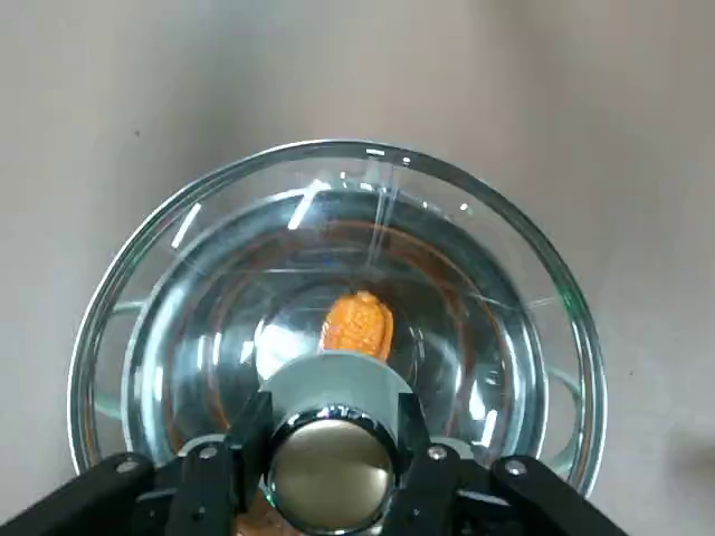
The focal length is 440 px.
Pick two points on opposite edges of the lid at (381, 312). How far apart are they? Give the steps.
Actual span ≈ 23.1 cm
Opposite edges: (92, 300), (592, 322)
Span in the image = √((592 − 92)² + (322 − 300)²) = 500 px
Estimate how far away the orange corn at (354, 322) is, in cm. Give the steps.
Actual span ≈ 4.5 cm
Opposite edges: (326, 316), (392, 330)
Span in the image = √((392 − 326)² + (330 − 316)²) = 67 px
Depth = focal length × actual span ÷ span in the image = 440 × 4.5 ÷ 67 = 29.6 cm
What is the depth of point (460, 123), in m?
0.376
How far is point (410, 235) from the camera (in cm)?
24.0
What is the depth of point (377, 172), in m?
0.225
